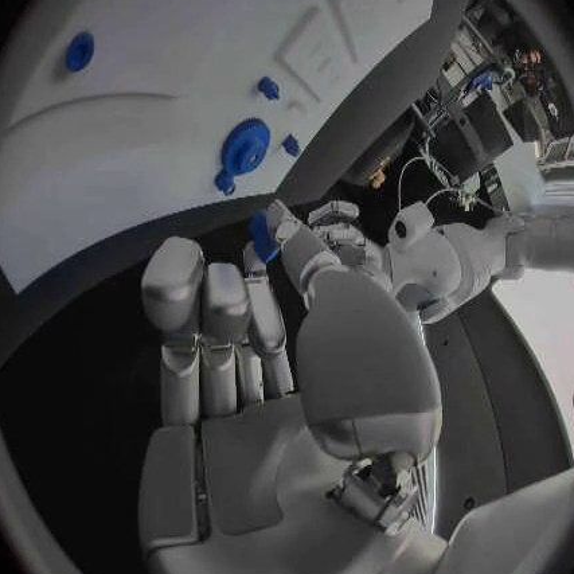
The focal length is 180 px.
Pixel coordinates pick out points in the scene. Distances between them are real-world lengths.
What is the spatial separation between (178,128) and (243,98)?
6.3cm

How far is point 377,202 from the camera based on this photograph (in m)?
2.204

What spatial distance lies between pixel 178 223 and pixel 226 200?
8.1cm

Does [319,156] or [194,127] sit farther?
[319,156]

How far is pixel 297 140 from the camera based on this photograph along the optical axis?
0.250 metres

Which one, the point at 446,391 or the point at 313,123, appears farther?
the point at 446,391

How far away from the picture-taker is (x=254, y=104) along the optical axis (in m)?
0.142

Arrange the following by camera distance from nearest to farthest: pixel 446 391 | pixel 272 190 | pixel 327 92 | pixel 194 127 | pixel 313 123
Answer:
pixel 194 127
pixel 327 92
pixel 313 123
pixel 272 190
pixel 446 391

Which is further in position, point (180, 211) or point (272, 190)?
point (272, 190)

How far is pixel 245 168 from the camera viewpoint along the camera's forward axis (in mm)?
185

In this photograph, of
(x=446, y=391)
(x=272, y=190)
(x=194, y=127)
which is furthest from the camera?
(x=446, y=391)

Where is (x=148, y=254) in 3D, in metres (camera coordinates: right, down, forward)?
(-0.182, -0.035, 0.196)

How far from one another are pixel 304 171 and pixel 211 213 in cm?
24.0

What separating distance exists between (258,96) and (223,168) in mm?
78

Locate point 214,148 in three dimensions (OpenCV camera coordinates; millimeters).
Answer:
(-74, -113, 156)

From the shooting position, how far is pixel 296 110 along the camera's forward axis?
18.7 cm

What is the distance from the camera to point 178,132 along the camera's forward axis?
0.366 feet

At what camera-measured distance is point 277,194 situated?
0.386 metres

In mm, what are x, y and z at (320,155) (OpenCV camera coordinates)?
(75, -241, 368)

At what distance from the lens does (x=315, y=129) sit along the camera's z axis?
0.834 feet

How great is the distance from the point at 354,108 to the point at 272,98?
24.1cm

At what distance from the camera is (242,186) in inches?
9.92

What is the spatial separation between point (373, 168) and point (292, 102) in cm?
139.4
